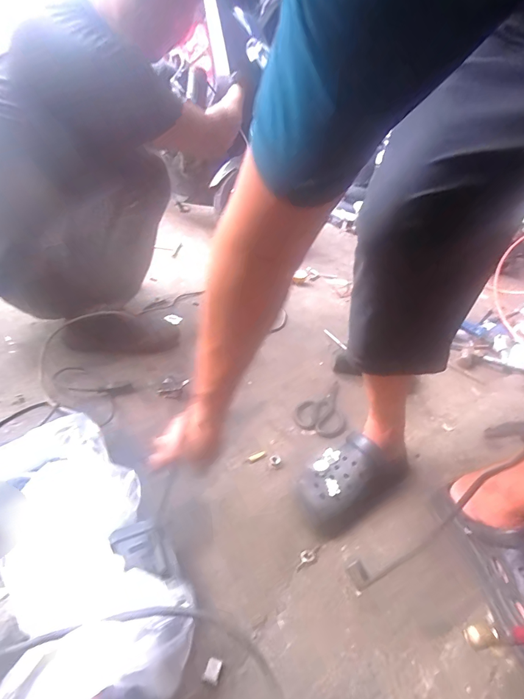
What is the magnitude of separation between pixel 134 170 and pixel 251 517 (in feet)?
2.15

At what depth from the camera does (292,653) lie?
402 mm

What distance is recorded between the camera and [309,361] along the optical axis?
983mm

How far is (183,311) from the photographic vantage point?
1.13 meters

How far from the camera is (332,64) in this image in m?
0.20

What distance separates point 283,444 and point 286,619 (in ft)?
0.97

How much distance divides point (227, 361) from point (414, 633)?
37.6 centimetres

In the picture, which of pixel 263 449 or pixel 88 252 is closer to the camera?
pixel 263 449

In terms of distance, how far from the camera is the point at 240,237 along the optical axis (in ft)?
0.92

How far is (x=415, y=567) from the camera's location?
19.12 inches

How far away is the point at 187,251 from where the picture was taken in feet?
5.16

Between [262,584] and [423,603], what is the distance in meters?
0.20

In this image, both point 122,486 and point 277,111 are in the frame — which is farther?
point 122,486

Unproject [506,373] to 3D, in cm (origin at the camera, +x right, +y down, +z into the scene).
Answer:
(66.8, 6.6, 101.3)

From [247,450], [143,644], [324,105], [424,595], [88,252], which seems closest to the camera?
[324,105]

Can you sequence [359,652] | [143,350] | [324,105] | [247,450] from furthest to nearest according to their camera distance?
[143,350] > [247,450] > [359,652] > [324,105]

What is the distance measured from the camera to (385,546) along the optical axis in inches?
20.23

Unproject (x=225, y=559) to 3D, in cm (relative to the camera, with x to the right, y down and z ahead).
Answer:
(-5.0, 28.5, 50.6)

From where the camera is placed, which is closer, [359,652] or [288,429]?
[359,652]

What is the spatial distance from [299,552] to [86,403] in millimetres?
480

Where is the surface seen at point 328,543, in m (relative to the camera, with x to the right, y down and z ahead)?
(0.096, 0.279, 0.535)

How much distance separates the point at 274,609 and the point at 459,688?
0.665ft

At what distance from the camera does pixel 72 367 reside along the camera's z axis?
809mm
